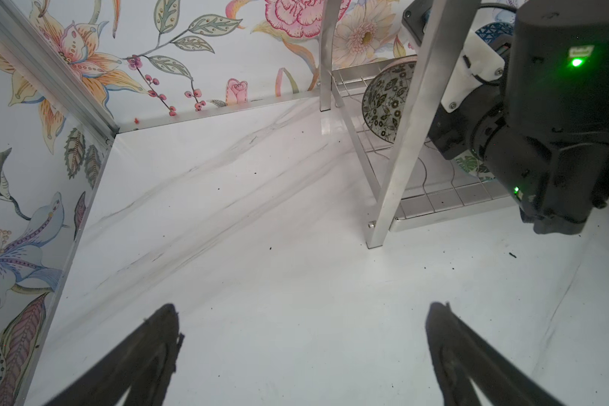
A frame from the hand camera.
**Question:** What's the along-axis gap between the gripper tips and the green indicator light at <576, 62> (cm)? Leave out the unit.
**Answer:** 6.3

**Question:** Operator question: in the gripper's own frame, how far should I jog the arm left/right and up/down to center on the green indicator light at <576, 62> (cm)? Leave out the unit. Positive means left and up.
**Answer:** [-12.8, 7.9]

